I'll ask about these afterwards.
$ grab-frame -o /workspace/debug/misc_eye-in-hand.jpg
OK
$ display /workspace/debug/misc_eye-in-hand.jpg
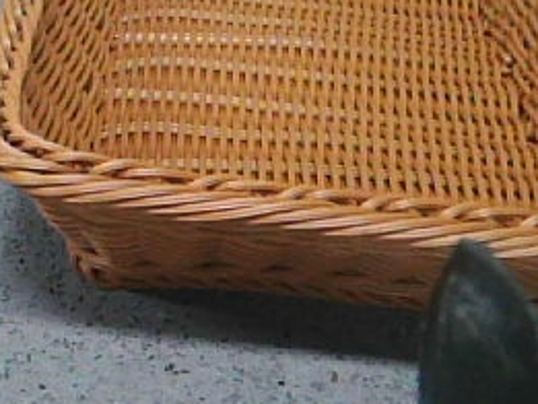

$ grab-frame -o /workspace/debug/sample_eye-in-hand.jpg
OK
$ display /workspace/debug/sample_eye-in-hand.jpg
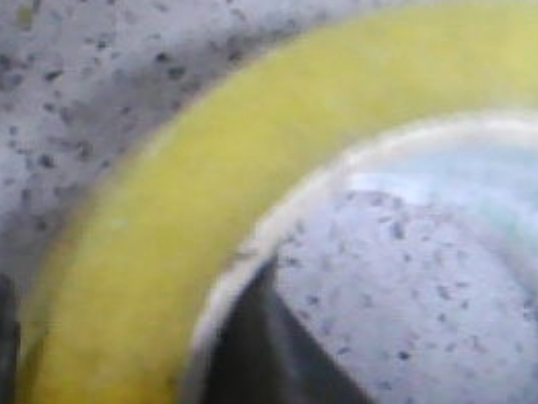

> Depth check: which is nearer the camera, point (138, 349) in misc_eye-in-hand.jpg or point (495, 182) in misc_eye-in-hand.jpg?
point (138, 349) in misc_eye-in-hand.jpg
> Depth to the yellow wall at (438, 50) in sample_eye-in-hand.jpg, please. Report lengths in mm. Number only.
123
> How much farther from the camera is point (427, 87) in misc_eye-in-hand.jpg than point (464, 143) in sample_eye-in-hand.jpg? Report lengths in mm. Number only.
306
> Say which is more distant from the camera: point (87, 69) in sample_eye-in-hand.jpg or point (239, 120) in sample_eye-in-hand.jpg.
point (87, 69) in sample_eye-in-hand.jpg
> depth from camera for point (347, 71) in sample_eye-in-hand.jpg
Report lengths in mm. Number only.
119
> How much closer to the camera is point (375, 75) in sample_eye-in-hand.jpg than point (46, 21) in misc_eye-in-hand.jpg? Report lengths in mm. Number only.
224
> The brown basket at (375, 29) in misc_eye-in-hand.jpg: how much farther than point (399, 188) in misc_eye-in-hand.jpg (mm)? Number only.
87
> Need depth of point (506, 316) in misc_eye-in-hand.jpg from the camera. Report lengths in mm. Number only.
95
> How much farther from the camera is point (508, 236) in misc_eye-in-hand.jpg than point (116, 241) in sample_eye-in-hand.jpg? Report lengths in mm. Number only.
167
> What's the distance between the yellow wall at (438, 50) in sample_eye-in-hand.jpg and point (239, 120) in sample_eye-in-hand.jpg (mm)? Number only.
25
